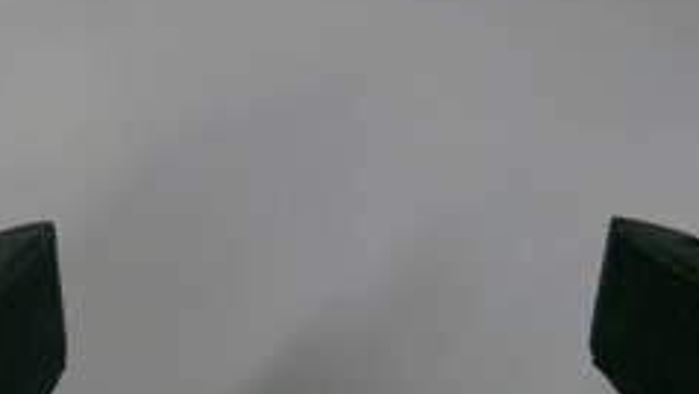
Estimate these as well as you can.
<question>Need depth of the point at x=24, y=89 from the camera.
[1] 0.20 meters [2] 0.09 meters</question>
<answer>[1] 0.20 meters</answer>
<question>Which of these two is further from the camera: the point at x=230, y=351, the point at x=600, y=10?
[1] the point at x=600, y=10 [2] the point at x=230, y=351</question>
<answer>[1] the point at x=600, y=10</answer>
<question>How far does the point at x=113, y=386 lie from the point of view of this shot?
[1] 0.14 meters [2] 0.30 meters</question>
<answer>[1] 0.14 meters</answer>
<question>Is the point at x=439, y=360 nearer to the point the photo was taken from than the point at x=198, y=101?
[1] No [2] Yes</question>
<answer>[2] Yes</answer>
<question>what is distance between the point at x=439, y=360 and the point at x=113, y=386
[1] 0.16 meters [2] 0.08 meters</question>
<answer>[2] 0.08 meters</answer>
